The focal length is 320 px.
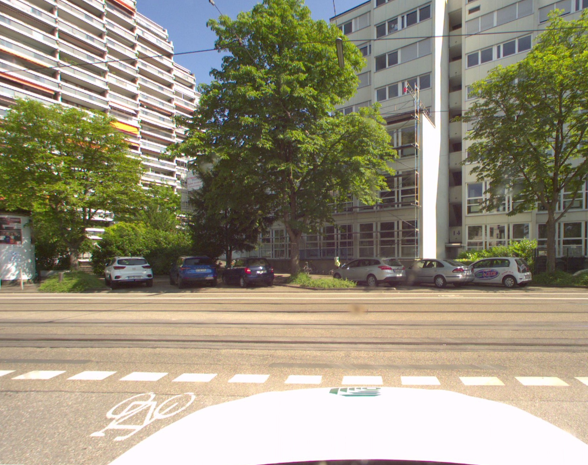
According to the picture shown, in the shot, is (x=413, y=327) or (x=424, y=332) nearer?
(x=424, y=332)

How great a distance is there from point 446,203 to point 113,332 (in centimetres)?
2713

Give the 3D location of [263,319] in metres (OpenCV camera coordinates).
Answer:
(-0.69, 2.04, 7.58)

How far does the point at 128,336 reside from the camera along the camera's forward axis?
6574mm

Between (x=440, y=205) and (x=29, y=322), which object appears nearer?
(x=29, y=322)

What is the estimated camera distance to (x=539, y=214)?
2367 cm

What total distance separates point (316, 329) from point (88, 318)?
610 cm

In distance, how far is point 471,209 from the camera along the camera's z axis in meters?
26.5

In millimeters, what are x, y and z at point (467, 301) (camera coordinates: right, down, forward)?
(5516, 2128, 9094)

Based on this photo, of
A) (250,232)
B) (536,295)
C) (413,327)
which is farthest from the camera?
(250,232)

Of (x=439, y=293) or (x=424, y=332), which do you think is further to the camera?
(x=439, y=293)

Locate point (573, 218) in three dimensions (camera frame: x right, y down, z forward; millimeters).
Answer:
(22469, -1319, 22113)

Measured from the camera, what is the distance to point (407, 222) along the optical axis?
74.6 feet

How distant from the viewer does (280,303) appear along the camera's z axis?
1041 cm

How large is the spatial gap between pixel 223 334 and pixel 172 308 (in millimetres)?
4390

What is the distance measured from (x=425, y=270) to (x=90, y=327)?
1302 centimetres

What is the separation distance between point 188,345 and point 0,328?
5.10 metres

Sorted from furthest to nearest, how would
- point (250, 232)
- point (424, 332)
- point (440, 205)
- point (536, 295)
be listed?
point (440, 205) > point (250, 232) > point (536, 295) > point (424, 332)

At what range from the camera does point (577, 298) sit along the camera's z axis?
918 cm

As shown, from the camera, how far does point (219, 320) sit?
779cm

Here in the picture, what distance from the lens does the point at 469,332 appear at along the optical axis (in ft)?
17.7

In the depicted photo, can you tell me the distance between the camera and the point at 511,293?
38.3ft

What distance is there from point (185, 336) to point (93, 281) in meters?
13.6
